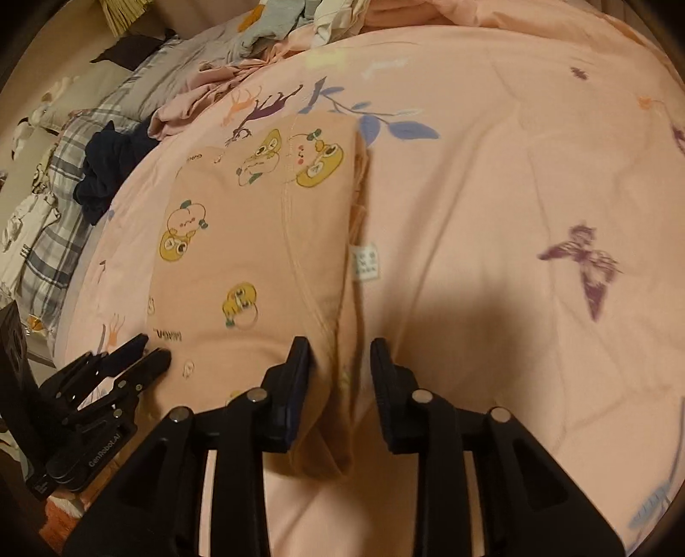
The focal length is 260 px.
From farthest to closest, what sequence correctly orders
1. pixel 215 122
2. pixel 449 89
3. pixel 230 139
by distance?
1. pixel 215 122
2. pixel 230 139
3. pixel 449 89

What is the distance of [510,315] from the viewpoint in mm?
104

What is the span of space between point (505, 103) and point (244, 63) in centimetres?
51.0

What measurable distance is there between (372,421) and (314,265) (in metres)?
0.080

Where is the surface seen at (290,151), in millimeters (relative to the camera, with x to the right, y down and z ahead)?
(-34, -80, 149)

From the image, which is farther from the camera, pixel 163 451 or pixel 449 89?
pixel 449 89

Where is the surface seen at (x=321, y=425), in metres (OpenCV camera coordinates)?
(-0.010, 0.068, 0.109)

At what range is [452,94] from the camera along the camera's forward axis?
0.560 feet

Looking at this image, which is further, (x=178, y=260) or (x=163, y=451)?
(x=178, y=260)

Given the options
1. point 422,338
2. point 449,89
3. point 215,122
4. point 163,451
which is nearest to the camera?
point 163,451

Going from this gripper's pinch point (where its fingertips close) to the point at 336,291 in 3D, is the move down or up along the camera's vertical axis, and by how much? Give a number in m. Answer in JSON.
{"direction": "up", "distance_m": 0.031}

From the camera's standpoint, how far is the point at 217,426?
0.066 metres

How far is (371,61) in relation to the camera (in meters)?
0.243

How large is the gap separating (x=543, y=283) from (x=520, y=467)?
0.090 metres

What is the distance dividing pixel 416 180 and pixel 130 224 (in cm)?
40.9

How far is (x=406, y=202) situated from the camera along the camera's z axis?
5.69 inches

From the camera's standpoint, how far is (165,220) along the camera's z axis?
179mm

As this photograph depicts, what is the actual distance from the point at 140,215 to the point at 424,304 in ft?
1.311

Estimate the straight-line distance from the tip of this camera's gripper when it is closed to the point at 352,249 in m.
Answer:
0.056

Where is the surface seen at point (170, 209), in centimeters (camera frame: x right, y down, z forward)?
(-14.7, -5.9, 18.1)

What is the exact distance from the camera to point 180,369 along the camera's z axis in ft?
0.498

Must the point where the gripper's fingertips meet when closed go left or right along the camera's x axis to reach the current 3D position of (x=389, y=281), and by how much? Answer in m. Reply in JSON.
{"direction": "right", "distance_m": 0.022}

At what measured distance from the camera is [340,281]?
0.126 meters

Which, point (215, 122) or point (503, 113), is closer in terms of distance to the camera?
point (503, 113)

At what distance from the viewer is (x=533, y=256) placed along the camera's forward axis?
10.8 centimetres

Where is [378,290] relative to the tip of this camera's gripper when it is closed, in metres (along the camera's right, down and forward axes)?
(0.016, -0.031, 0.001)

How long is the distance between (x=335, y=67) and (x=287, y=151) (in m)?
0.226
